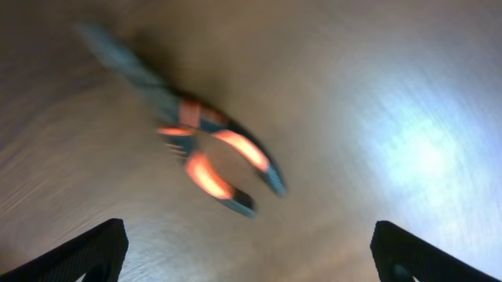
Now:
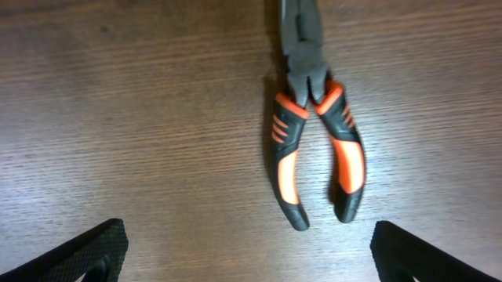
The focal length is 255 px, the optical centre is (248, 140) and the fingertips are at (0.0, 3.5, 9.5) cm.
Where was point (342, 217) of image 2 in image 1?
[278, 193]
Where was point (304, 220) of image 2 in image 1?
[249, 207]
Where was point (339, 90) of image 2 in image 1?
[197, 102]
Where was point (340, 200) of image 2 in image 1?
[266, 180]
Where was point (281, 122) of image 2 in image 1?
[175, 145]
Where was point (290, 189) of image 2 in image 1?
[215, 187]
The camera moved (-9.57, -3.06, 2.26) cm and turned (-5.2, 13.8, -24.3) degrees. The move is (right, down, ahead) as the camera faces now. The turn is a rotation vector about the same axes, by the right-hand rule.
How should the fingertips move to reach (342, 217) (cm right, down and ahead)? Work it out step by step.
Match in image 1: (278, 193)
Lens distortion: small
Without the rotation = (278, 193) rotated by (5.2, -13.8, 24.3) degrees = (198, 165)
Parallax in x = 198 - 342 = -144 px
Pixels from centre = 198 - 248 = -50 px
Depth = (focal length × move right - pixels from centre × move ahead) / parallax = (255 × (-9.57) - (-50) × 2.26) / (-144) = (-2440.35 - (-113)) / (-144) = -2327.35 / (-144) = 16.2 cm
Right of the camera = (x - centre x) × depth / focal length = (342 - 248) × 16.2 / 255 = 6.0 cm
Down from the camera = (y - centre y) × depth / focal length = (217 - 140) × 16.2 / 255 = 4.9 cm
Offset = (right, down, depth) - fingertips = (6.0, 4.9, 16.2) - (0.0, 3.5, 9.5) = (6.0, 1.4, 6.7) cm
Is that point where the fingertips would close? no
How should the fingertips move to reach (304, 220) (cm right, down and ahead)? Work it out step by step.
Match in image 1: (249, 207)
Lens distortion: small
Without the rotation = (249, 207) rotated by (5.2, -13.8, 24.3) degrees = (165, 167)
Parallax in x = 165 - 304 = -139 px
Pixels from centre = 165 - 248 = -83 px
Depth = (focal length × move right - pixels from centre × move ahead) / parallax = (255 × (-9.57) - (-83) × 2.26) / (-139) = (-2440.35 - (-187.58)) / (-139) = -2252.77 / (-139) = 16.2 cm
Right of the camera = (x - centre x) × depth / focal length = (304 - 248) × 16.2 / 255 = 3.6 cm
Down from the camera = (y - centre y) × depth / focal length = (220 - 140) × 16.2 / 255 = 5.1 cm
Offset = (right, down, depth) - fingertips = (3.6, 5.1, 16.2) - (0.0, 3.5, 9.5) = (3.6, 1.6, 6.7) cm
Is that point where the fingertips would close? no
